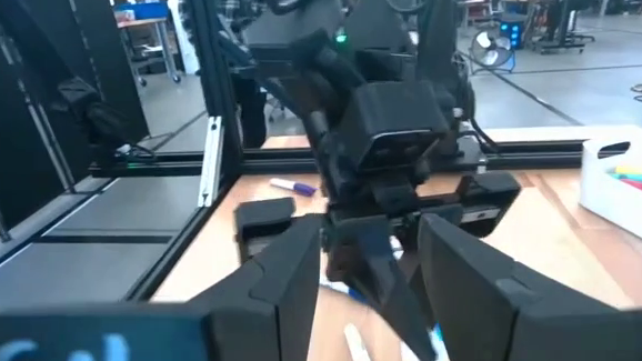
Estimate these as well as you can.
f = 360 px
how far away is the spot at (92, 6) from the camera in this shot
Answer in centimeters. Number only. 247.6
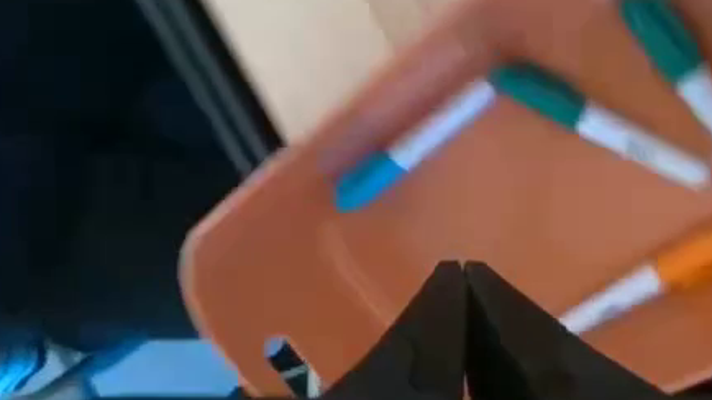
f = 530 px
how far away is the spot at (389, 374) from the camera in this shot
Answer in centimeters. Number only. 6.1
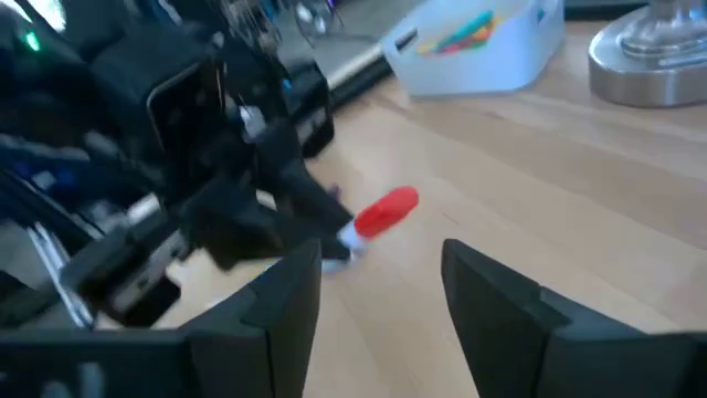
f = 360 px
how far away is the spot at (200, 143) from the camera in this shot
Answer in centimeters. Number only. 20.0
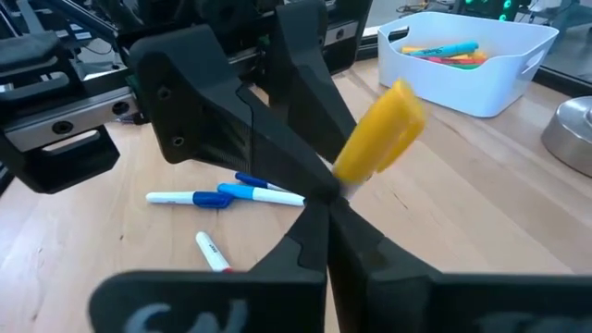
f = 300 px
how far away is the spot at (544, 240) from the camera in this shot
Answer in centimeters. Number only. 24.2
